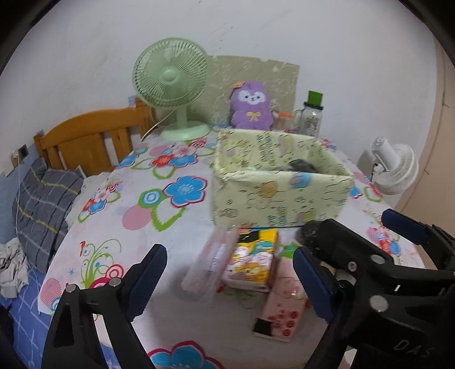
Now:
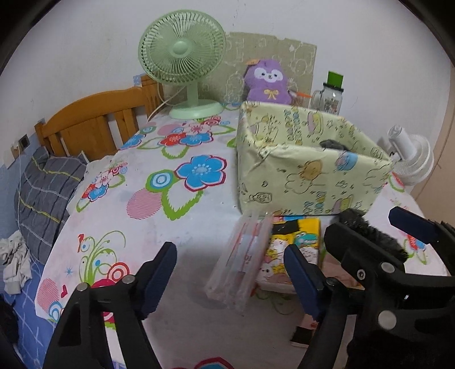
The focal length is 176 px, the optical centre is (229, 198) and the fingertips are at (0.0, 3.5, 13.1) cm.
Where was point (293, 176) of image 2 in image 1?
[253, 195]
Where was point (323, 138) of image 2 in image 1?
[295, 157]
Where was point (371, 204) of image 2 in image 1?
[337, 215]
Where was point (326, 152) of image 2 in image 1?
[280, 174]
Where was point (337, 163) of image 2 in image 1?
[292, 182]
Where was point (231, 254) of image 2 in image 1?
[203, 257]
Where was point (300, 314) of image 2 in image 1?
[261, 309]
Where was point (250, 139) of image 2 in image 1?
[217, 167]
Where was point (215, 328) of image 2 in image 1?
[190, 316]
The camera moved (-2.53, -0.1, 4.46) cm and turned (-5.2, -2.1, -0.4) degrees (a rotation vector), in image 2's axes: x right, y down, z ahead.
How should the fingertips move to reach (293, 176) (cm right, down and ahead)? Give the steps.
Same point in image 1: (253, 195)
Lens distortion: too large to triangulate
Estimated depth ≈ 15.8 cm
Right of the camera ≈ 6.1 cm
Down from the camera ≈ -2.1 cm
From the fingertips = (right, down, depth) - fingertips = (6.1, -2.1, 15.8) - (0.0, 3.5, 13.1) = (6.1, -5.6, 2.7) cm
Is that point where the fingertips would close? no
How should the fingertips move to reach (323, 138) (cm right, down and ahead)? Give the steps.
Same point in image 1: (295, 157)
Lens distortion: too large to triangulate
Estimated depth ≈ 27.2 cm
Right of the camera ≈ 17.2 cm
Down from the camera ≈ -11.0 cm
From the fingertips = (right, down, depth) - fingertips = (17.2, -11.0, 27.2) - (0.0, 3.5, 13.1) = (17.2, -14.5, 14.1) cm
Is that point where the fingertips would close? no
